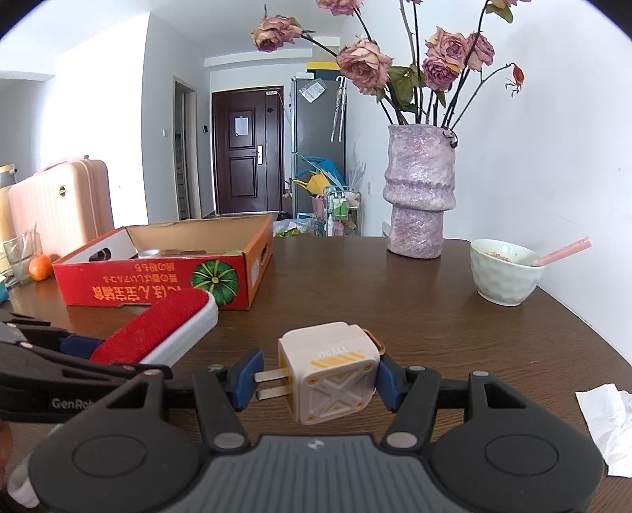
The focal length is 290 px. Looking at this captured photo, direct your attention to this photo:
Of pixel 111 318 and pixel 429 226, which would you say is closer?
pixel 111 318

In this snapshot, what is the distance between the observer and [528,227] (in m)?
0.436

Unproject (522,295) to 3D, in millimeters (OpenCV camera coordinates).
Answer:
(275, 14, 325)

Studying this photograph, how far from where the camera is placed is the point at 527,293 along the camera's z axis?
32.1 cm

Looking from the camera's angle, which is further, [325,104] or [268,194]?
[268,194]

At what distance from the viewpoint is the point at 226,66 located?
353.7 cm

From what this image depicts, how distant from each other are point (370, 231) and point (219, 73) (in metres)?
4.027

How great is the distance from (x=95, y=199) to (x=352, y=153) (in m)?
2.284

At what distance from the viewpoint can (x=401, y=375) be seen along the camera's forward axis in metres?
0.100

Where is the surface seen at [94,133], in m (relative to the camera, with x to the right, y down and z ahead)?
(-2.243, -1.529, 2.027)

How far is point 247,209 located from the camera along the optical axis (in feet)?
15.225

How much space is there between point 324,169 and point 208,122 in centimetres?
282.1

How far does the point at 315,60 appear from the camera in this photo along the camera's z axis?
2.919m

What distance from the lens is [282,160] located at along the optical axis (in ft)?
14.248

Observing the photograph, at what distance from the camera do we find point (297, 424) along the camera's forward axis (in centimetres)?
19.4

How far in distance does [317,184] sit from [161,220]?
174.6 cm

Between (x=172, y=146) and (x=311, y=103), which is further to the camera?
(x=172, y=146)

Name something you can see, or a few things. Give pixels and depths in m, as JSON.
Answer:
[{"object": "cream cube plug adapter", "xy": [329, 370], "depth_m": 0.112}]
